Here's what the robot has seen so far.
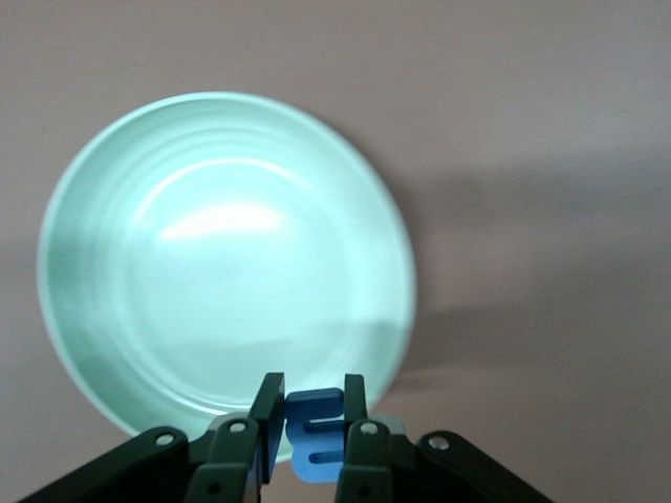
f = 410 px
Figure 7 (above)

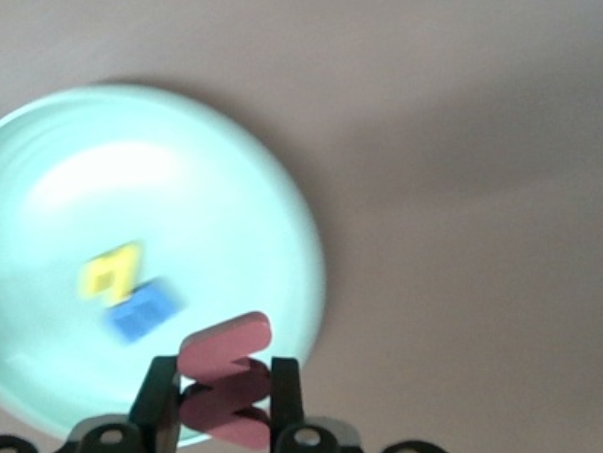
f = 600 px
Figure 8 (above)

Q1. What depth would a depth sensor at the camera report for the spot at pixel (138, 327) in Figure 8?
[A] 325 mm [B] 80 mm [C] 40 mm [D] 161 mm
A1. [A] 325 mm

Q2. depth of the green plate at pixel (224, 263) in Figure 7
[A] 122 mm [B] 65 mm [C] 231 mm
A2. [C] 231 mm

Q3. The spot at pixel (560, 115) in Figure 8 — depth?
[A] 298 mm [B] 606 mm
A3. [A] 298 mm

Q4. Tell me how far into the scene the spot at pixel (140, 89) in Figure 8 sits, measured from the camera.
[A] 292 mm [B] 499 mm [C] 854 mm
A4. [A] 292 mm

